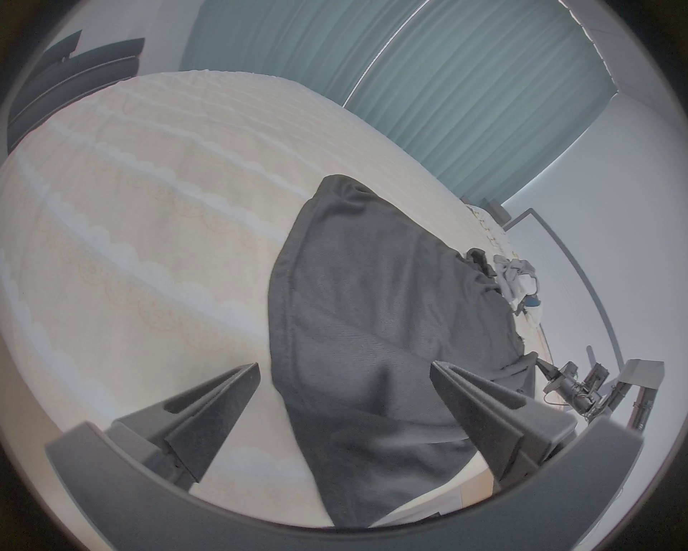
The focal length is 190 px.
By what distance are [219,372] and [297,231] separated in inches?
4.81

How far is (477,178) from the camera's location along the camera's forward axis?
1369 millimetres

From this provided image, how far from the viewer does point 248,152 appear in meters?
0.18

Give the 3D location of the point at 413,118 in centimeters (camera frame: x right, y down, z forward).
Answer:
(53.3, -119.1, 110.3)

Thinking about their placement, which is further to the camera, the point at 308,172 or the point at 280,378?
the point at 308,172

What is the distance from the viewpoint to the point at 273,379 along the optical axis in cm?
9.4

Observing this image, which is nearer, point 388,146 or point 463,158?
point 388,146

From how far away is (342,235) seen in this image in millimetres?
186

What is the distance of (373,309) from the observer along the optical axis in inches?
6.09

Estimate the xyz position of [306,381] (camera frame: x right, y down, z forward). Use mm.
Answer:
(-21, 62, 99)

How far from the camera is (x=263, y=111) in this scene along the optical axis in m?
0.28

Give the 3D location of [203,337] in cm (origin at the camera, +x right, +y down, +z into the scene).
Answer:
(-7.7, 3.3, 8.6)

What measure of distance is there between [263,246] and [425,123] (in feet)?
5.43

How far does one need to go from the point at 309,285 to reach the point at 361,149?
465mm

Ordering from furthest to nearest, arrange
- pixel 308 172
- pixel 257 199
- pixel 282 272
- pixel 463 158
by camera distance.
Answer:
1. pixel 463 158
2. pixel 308 172
3. pixel 257 199
4. pixel 282 272

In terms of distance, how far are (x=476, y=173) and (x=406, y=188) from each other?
1537mm

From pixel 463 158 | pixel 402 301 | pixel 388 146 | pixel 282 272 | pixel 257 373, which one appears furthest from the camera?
pixel 463 158

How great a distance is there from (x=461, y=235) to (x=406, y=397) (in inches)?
22.66

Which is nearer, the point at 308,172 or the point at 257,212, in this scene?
the point at 257,212

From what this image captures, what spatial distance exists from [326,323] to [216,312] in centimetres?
7.1

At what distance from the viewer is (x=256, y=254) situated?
13.0 cm

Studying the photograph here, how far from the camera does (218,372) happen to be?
8.1cm

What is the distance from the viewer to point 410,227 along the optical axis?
267 mm
